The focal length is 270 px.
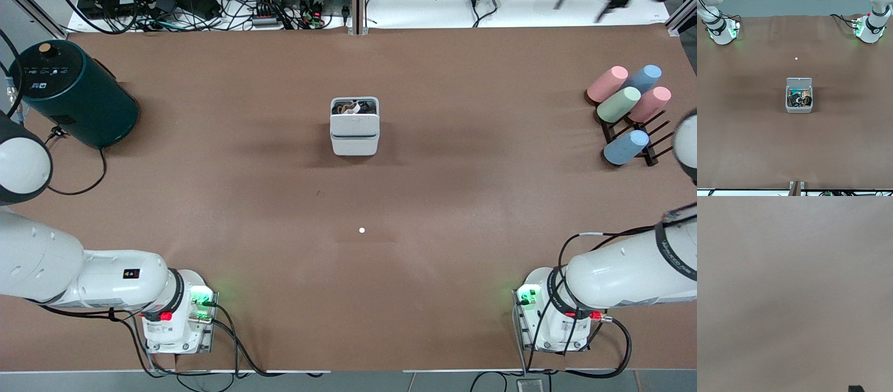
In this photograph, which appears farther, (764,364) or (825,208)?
(764,364)

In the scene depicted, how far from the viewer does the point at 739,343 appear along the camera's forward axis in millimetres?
608

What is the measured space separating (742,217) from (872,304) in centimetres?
33.2

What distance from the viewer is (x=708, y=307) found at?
0.587 meters

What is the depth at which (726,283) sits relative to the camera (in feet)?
1.876

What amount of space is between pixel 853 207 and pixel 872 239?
0.246 feet

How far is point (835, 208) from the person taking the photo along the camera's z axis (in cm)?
53.1

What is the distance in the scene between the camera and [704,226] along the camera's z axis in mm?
541

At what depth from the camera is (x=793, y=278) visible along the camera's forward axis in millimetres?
568

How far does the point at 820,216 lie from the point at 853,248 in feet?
0.317

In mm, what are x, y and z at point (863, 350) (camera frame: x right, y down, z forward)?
(155, 129, 606)

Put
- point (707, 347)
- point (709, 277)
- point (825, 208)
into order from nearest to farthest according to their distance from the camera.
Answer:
point (825, 208) → point (709, 277) → point (707, 347)

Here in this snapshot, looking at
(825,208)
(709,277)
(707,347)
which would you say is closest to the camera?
(825,208)

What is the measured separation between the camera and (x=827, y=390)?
2.077ft

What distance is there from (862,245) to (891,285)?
108mm

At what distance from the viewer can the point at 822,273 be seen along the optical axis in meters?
0.565

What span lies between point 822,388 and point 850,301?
225 millimetres

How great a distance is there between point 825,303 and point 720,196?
311 millimetres

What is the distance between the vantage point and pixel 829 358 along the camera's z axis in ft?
2.010

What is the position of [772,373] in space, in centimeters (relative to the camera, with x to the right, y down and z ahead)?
(-5.4, 18.9, 62.5)

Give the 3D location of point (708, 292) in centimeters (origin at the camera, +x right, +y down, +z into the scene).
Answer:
(-19.1, -0.5, 57.8)

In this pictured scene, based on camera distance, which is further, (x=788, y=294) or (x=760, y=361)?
(x=760, y=361)

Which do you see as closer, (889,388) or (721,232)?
(721,232)
